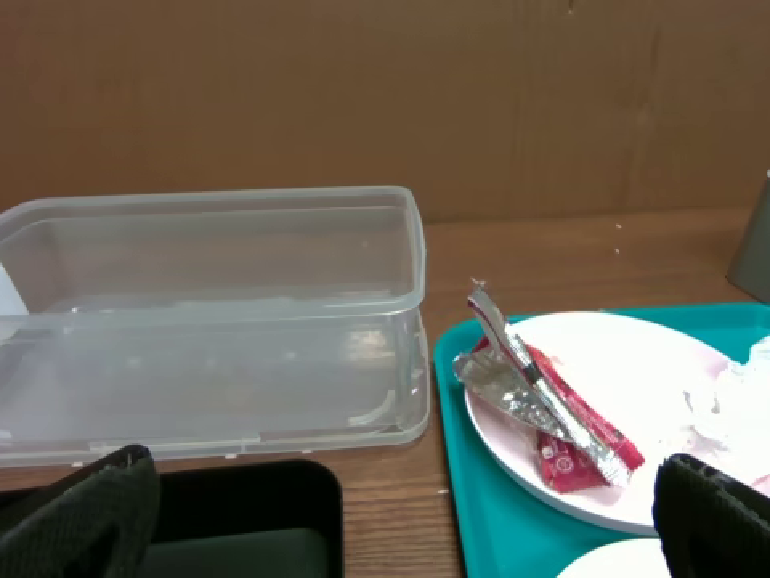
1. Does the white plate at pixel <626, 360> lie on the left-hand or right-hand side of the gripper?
That's right.
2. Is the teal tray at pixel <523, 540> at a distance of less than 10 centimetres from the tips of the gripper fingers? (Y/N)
N
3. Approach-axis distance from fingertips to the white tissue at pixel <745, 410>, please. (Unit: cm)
It's 15.8 centimetres.
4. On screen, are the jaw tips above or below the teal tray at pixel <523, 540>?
In the image, the jaw tips are above the teal tray at pixel <523, 540>.
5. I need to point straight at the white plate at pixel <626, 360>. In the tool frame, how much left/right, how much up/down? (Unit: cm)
In the gripper's own frame, pointing the fingers straight at the white plate at pixel <626, 360> calls for a shift of 15.5 centimetres right and 13.5 centimetres down.
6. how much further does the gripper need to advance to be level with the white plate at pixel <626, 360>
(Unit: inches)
About 9.5 inches, forward only.
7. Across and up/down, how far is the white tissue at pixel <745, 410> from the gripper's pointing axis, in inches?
The gripper should go 7.3 inches right and 4.5 inches down.
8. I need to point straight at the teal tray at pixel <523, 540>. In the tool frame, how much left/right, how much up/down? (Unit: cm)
Aligning the claw with the teal tray at pixel <523, 540> in the end effector's frame takes 5.8 centimetres right and 15.6 centimetres down.
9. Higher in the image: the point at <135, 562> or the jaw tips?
In the image, the jaw tips appear higher than the point at <135, 562>.
